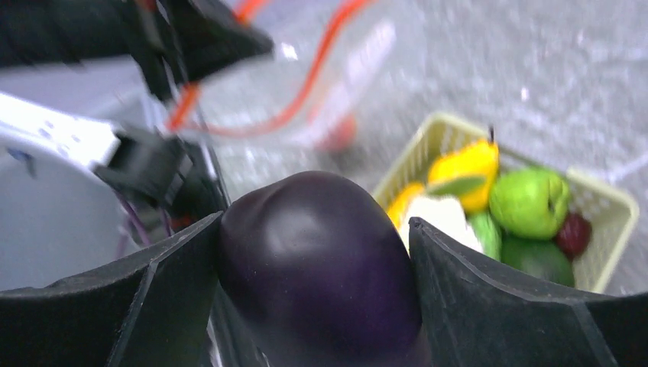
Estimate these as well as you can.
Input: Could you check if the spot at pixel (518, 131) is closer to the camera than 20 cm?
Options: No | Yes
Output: No
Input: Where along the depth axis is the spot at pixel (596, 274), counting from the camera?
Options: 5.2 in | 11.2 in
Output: 11.2 in
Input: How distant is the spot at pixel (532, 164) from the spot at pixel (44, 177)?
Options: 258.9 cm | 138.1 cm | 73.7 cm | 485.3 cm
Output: 73.7 cm
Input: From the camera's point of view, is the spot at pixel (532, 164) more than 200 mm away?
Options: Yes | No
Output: Yes
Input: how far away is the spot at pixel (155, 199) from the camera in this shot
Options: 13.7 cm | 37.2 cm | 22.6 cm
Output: 37.2 cm
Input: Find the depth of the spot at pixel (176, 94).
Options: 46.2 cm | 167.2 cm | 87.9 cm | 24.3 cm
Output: 24.3 cm
